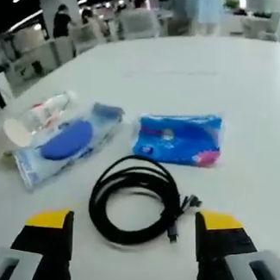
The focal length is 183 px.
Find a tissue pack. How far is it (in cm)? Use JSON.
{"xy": [179, 139], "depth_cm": 27.0}
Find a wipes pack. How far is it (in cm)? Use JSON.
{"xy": [65, 142], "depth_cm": 31.4}
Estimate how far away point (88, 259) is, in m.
0.154
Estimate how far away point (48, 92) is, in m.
0.590
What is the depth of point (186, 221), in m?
0.173
